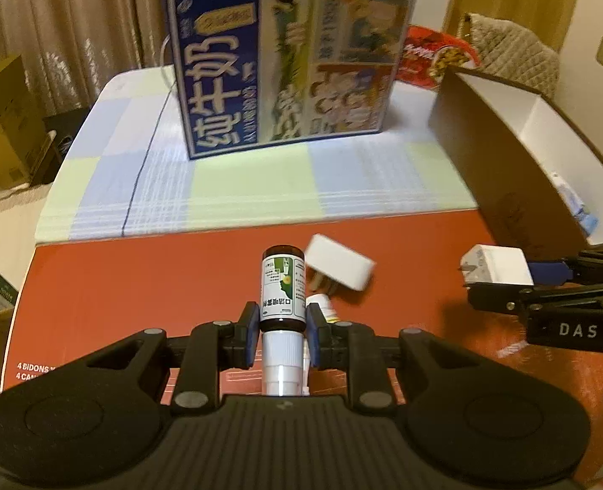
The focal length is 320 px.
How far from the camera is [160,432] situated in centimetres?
4.8

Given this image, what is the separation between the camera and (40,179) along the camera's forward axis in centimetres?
82.6

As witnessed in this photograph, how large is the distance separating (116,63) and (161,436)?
5.313 ft

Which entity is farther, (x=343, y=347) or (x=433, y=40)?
(x=433, y=40)

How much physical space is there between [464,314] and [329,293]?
142 mm

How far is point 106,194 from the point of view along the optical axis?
12.96 inches

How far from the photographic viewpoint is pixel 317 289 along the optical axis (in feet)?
0.941

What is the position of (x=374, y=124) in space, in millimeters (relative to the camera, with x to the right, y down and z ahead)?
(108, -173, 426)

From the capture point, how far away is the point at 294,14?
0.845 feet

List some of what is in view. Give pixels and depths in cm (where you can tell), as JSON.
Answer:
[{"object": "red cardboard sheet", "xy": [145, 285], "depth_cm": 27.1}, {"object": "white smart plug", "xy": [337, 266], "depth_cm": 25.5}, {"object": "brown spray bottle", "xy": [282, 289], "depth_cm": 14.5}, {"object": "small white pill bottle", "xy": [326, 304]}]

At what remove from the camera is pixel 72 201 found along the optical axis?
1.044 feet

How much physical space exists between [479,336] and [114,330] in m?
0.345

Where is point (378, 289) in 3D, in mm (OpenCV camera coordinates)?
(74, 43, 293)

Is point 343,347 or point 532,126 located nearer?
point 343,347

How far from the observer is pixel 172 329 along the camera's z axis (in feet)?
0.821

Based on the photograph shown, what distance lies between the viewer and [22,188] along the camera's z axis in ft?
2.393

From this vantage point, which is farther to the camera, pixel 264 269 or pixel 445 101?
pixel 445 101

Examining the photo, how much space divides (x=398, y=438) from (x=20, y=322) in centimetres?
35.6
